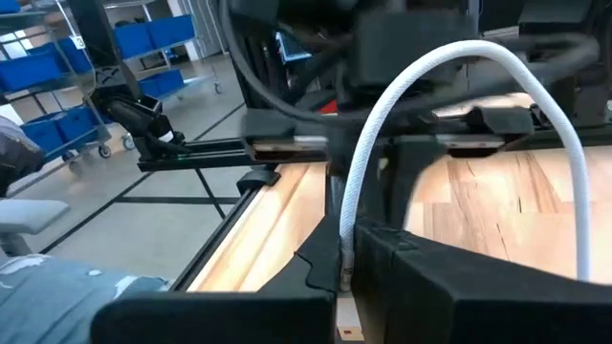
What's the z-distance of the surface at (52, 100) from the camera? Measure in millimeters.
3075mm
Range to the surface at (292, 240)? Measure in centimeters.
31.0cm
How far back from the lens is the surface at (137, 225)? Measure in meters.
1.842m
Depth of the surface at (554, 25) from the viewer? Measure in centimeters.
28.0cm
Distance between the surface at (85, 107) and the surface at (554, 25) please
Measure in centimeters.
353.1cm
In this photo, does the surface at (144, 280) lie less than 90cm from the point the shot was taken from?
Yes
